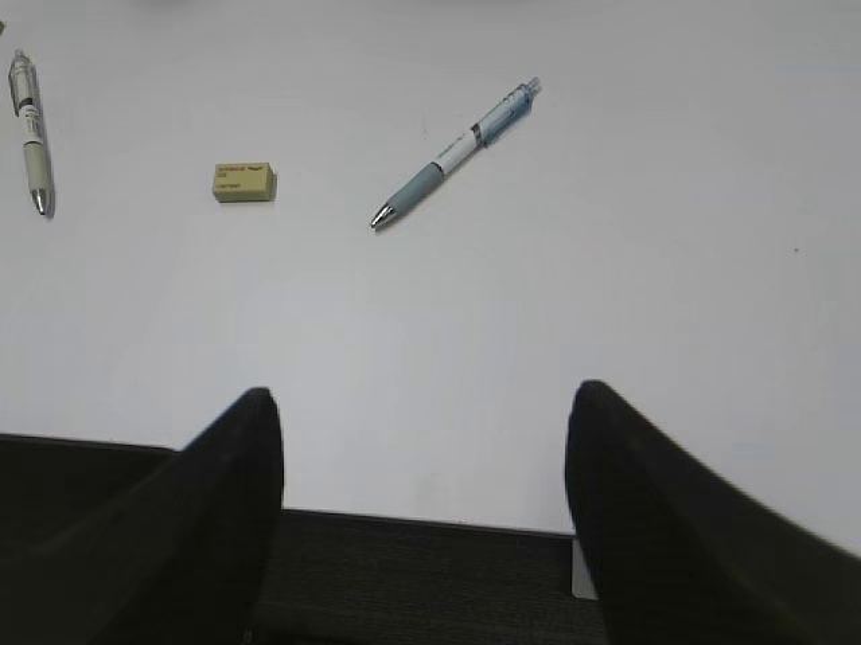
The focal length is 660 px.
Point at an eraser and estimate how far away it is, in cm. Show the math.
Pixel: (240, 182)
Endpoints: (214, 183), (274, 181)
Size in pixels = √((274 − 214)² + (183 − 181)²) = 60 px
Actual size ≈ 3.4 cm
Distance = focal length × actual size / size in pixels = 660 × 3.4 / 60 = 37.4 cm
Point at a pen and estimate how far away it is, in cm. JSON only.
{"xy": [515, 106], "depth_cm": 40.4}
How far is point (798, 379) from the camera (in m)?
0.326
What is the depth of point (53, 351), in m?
0.356
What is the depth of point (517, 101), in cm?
40.5
